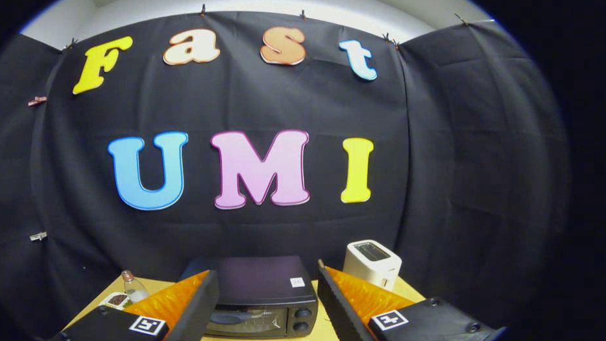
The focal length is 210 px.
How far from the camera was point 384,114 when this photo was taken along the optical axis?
106.1cm

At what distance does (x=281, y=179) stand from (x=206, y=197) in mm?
322

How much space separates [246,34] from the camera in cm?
81.6

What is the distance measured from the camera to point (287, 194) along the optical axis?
862 millimetres

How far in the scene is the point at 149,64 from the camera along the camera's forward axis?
0.66 metres

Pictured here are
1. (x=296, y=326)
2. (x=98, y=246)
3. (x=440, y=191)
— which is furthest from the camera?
(x=440, y=191)

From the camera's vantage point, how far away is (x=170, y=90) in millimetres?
705

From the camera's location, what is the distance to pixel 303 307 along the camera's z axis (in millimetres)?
371

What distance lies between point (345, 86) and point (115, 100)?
1133mm

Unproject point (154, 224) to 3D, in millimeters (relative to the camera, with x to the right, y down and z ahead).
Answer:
(-611, 256, 684)

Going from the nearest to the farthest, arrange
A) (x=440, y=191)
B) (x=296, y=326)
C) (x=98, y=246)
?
1. (x=296, y=326)
2. (x=98, y=246)
3. (x=440, y=191)

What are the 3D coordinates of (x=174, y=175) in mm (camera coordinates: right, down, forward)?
(-505, 15, 715)

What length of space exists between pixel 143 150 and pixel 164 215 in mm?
328

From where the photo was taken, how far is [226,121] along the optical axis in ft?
2.59

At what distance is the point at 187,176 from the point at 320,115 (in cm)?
64.8

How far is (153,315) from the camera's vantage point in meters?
0.06

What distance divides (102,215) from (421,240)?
1688 millimetres

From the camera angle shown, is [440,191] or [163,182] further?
[440,191]

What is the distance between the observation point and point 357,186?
980 millimetres

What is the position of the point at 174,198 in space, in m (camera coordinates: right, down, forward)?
(-0.507, 0.125, 0.715)

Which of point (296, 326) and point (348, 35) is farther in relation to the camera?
point (348, 35)

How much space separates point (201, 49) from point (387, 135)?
3.515 ft
